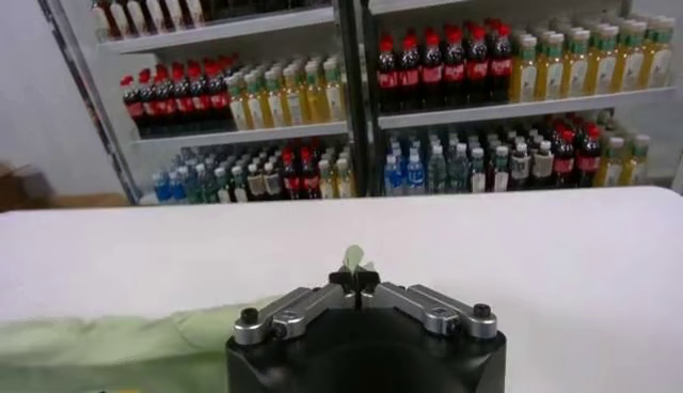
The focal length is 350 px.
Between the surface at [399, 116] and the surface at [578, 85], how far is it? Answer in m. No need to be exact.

roughly 0.56 metres

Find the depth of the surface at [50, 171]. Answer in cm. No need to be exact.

roughly 232 centimetres

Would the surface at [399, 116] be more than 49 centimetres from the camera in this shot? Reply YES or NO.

YES

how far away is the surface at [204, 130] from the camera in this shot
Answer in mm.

roughly 1345 millimetres

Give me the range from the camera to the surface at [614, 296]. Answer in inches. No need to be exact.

roughly 13 inches

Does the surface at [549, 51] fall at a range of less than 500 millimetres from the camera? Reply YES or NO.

NO

